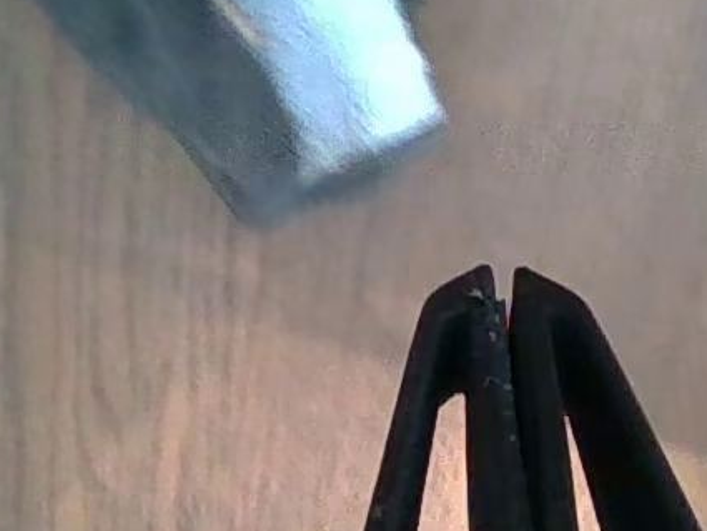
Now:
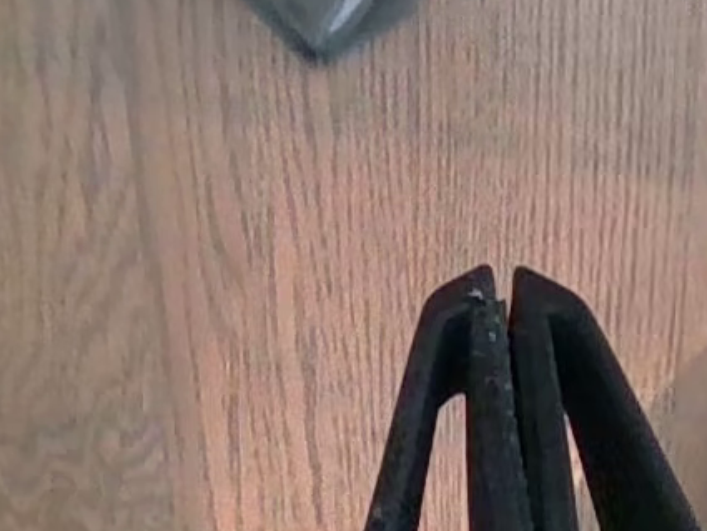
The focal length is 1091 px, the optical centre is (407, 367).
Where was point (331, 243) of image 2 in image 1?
[234, 409]
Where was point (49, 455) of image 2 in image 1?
out of view
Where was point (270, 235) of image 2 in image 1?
[162, 389]
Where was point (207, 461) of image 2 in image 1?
out of view
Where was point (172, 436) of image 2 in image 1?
out of view
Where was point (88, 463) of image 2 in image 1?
out of view
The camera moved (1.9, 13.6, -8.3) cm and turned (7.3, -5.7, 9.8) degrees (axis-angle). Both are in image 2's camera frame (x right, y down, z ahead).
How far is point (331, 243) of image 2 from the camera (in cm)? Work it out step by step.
Match in image 1: (234, 409)
Lens distortion: small
With the camera's turn undone = (234, 409) rotated by (-7.3, 5.7, -9.8) degrees = (363, 568)
Shift in y = 568 - 243 = 325 px
Pixels from centre = 568 - 367 = 201 px
Depth = (focal length * move down - pixels from centre * move ahead) / shift = (1091 * 13.6 - 201 * (-8.3)) / 325 = (14837.6 - (-1668.3)) / 325 = 16505.9 / 325 = 50.8 cm
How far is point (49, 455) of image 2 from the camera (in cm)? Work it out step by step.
Match in image 1: out of view, so can't triangulate
Depth by eye ≈ 54.1 cm
